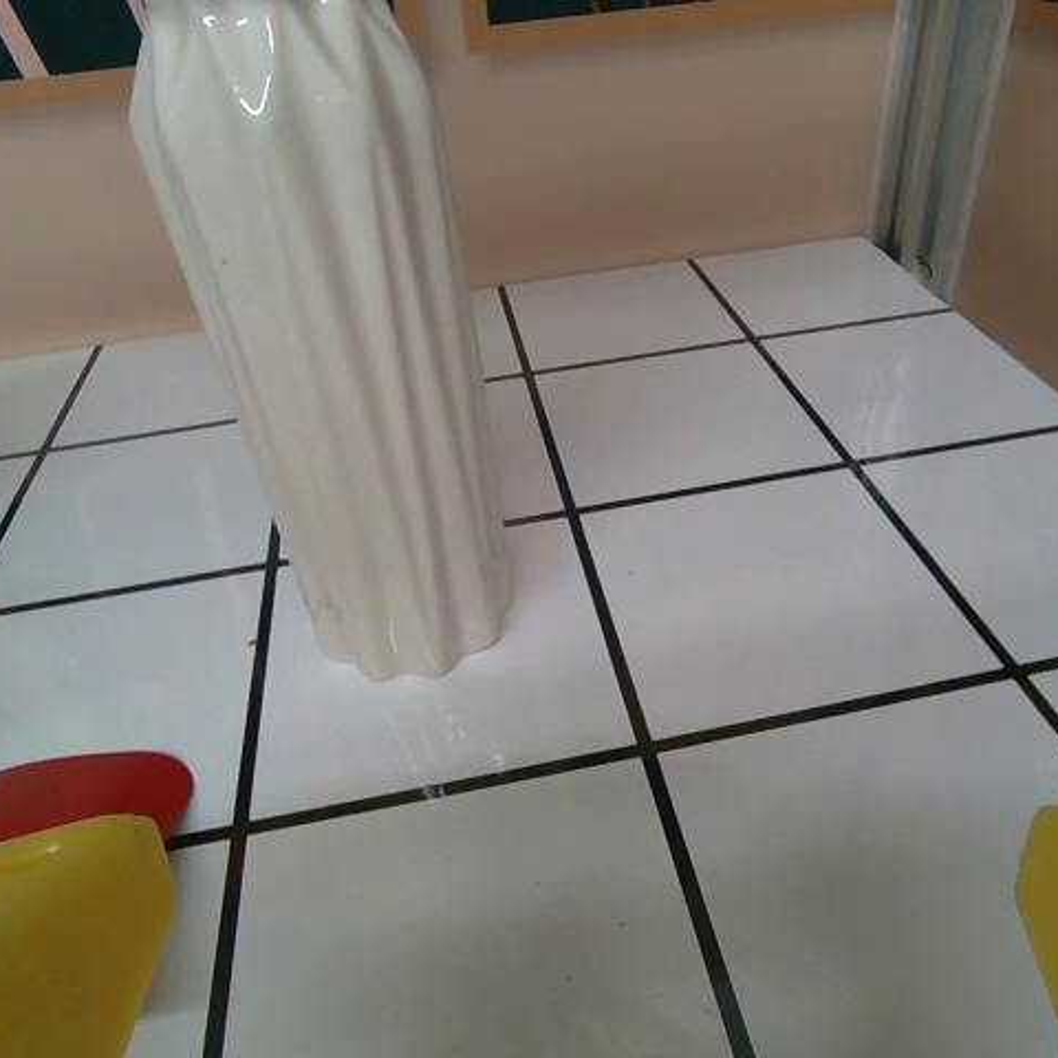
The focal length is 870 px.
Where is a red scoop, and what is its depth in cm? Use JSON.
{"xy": [58, 790], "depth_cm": 20.7}
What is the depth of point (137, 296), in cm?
44.7
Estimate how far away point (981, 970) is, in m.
0.170
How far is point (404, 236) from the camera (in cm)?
16.8
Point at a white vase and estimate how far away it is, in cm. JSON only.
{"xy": [366, 375], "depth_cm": 18.1}
